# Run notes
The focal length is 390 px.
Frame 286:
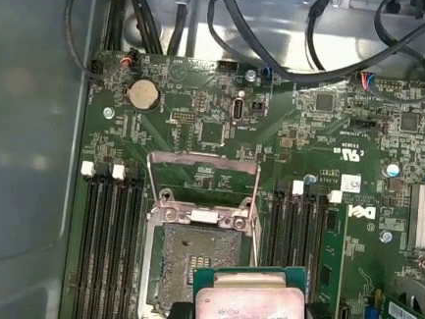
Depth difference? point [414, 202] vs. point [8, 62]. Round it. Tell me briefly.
7 centimetres.
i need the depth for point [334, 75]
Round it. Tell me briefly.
Estimated at 25 centimetres.
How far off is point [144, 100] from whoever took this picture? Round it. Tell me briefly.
26 centimetres from the camera.
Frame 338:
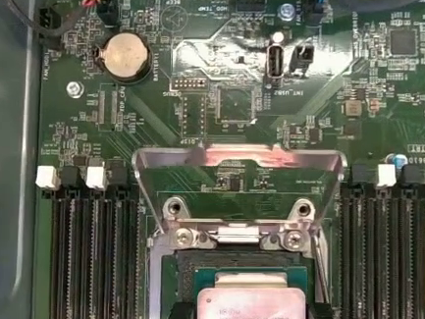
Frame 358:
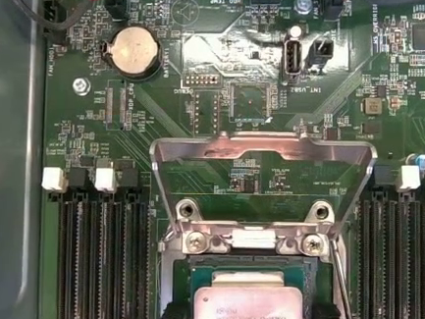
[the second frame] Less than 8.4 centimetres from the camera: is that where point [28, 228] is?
No
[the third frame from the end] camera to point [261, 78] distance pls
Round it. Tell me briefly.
Approximately 27 centimetres.
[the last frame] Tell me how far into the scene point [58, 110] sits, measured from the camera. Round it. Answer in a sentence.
I'd estimate 17 centimetres.
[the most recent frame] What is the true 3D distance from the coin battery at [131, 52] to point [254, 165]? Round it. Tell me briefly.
About 7 centimetres.
